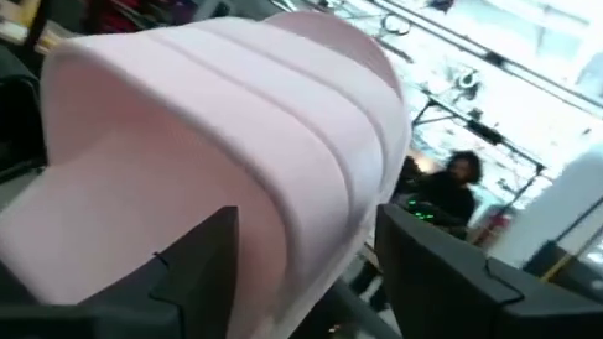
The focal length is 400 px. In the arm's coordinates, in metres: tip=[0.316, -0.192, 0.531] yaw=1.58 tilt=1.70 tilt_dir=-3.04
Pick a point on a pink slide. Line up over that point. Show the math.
Pink slide: pixel (197, 100)
Spot straight below the gripper: (305, 220)
Error right in the picture ≈ -0.041 m
Error up in the picture ≈ -0.003 m
Picture right, in the arm's axes = (cos(yaw), sin(yaw)) = (cos(1.58), sin(1.58)) = (-0.009, 1.000)
Picture up, in the arm's axes = (-sin(yaw), cos(yaw)) = (-1.000, -0.009)
Move = error right · picture right + error up · picture up = -0.041 · (-0.009, 1.000) + (-0.003) · (-1.000, -0.009) = (0.003, -0.041) m
New position = tip + move = (0.316, -0.192) + (0.003, -0.041) = (0.319, -0.233) m
Distance to move = √(0.003² + (-0.041)²) = 0.041 m
Lined up already (within 0.02 m)? 0.041 ≥ 0.02, so no
